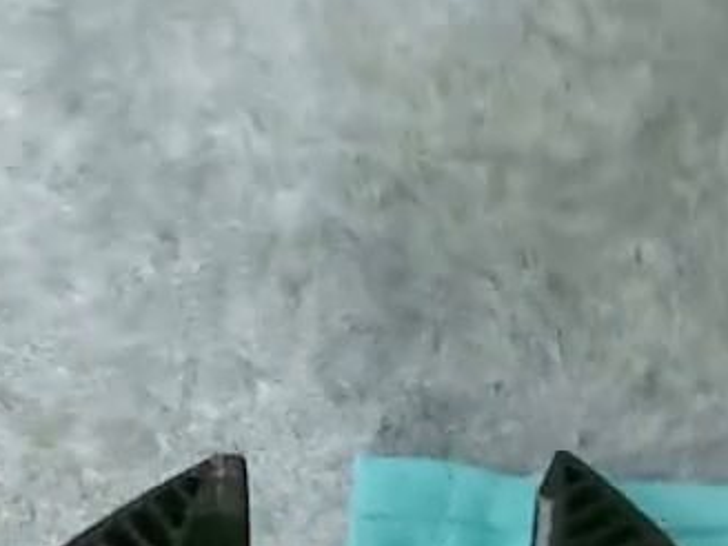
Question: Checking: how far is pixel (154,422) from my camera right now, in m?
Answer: About 0.156 meters from the camera.

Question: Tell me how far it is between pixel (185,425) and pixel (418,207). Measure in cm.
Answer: Approximately 5.0 centimeters.

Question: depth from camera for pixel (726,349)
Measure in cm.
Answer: About 15.4 centimeters.

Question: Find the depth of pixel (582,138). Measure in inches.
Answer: Around 6.1 inches.

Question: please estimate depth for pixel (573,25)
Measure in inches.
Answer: 6.1 inches, roughly.

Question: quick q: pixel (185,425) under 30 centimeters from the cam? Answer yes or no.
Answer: yes

